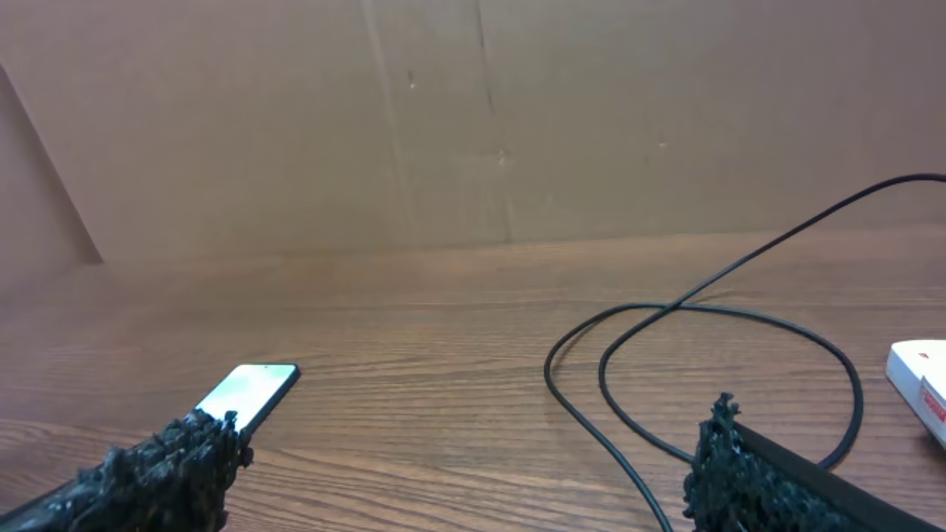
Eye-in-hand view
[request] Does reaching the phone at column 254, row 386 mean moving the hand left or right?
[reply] left
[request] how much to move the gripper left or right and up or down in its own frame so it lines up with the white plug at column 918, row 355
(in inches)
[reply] 11.4 in to the right, then 4.4 in down
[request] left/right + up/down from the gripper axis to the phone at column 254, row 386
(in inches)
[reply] 7.9 in to the left, then 8.5 in down
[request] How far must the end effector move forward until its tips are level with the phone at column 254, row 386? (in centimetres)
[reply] 28.1 cm
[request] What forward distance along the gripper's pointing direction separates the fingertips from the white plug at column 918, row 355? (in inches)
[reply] 7.4 in
